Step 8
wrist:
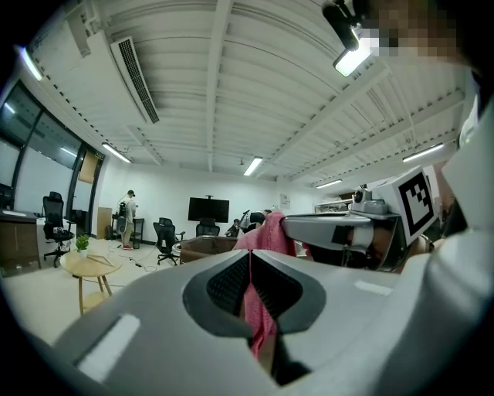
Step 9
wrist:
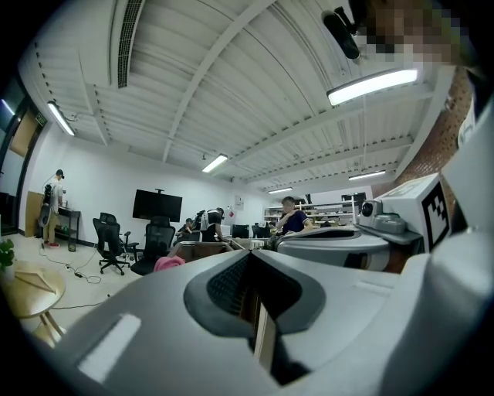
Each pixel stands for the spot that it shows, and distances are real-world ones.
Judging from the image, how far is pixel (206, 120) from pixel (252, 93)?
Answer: 1.06 m
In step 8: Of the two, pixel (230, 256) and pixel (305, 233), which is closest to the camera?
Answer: pixel (230, 256)
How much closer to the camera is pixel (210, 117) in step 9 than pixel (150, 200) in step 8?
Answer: 1.14 m
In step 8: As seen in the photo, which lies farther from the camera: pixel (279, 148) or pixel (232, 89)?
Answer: pixel (279, 148)
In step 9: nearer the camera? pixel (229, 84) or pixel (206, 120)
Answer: pixel (229, 84)
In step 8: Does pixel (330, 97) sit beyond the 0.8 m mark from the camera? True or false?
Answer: true
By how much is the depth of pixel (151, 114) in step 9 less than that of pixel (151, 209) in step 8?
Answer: 1.39 m
